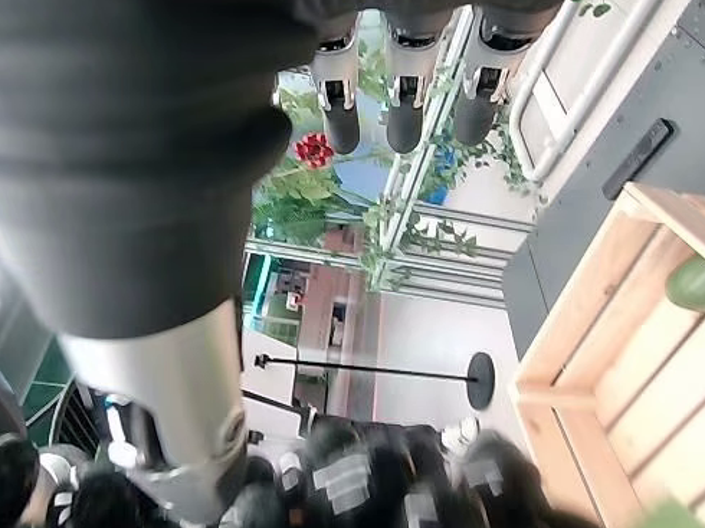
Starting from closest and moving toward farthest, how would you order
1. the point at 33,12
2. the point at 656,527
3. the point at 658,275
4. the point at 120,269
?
the point at 33,12 → the point at 120,269 → the point at 656,527 → the point at 658,275

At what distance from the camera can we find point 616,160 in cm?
69.3

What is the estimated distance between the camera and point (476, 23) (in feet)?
0.431

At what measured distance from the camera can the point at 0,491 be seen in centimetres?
14.2

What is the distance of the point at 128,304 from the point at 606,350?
2.066 ft

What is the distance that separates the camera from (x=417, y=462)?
11.7 cm

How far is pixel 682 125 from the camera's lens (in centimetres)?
57.8

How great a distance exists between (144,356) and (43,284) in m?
0.018

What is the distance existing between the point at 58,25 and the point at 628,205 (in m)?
0.515

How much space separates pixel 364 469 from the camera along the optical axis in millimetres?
116

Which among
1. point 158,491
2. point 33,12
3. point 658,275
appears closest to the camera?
point 33,12

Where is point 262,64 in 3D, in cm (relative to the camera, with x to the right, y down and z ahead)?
(-1.2, -2.6, 5.8)

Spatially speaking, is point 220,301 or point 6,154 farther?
point 220,301

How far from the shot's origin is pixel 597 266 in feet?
1.667

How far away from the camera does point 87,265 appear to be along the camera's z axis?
0.208 feet

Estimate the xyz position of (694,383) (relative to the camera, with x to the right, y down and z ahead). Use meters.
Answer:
(0.354, 0.124, 0.483)

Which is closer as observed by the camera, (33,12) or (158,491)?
(33,12)

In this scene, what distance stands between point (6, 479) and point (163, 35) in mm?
161

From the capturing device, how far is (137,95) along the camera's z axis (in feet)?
0.169

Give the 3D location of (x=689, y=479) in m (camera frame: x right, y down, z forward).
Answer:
(0.338, 0.216, 0.467)

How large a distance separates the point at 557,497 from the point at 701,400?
18.0 cm

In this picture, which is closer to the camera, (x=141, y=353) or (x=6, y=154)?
(x=6, y=154)
